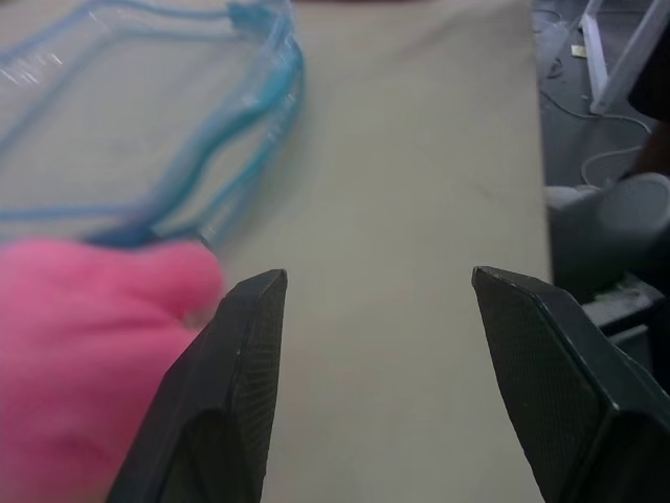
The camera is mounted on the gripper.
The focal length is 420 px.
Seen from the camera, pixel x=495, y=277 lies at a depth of 9 centimeters.
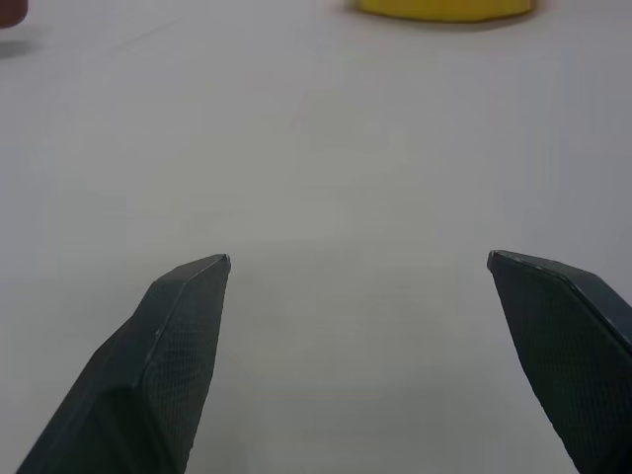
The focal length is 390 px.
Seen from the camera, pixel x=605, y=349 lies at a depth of 6 centimeters.
